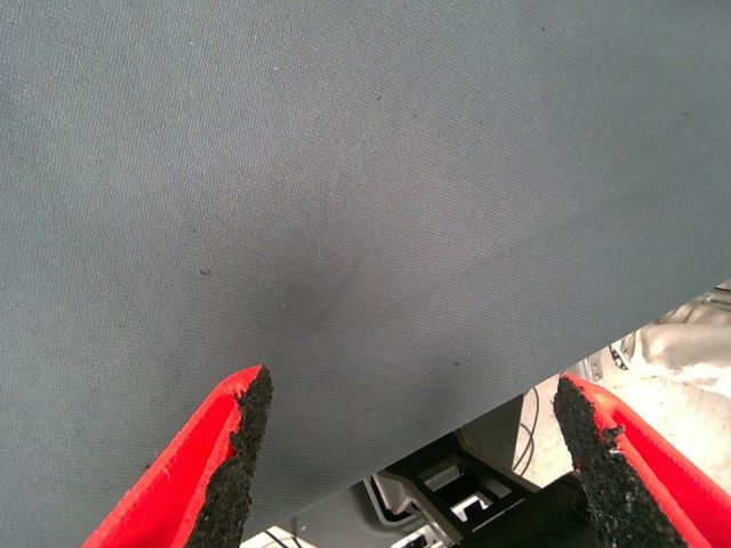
**Question:** how far away is the spot at (75,309) from the spot at (655,24)
Measure in centimetres. Leave out the unit.
**Answer:** 22.4

**Question:** how far away is the spot at (435,335) from the spot at (645,174)
Measure in centimetres. Leave out the unit.
**Answer:** 11.0

**Question:** how far away is the spot at (17,65) from the spot at (306,265)
Measure in centimetres. Leave out the unit.
**Answer:** 8.9

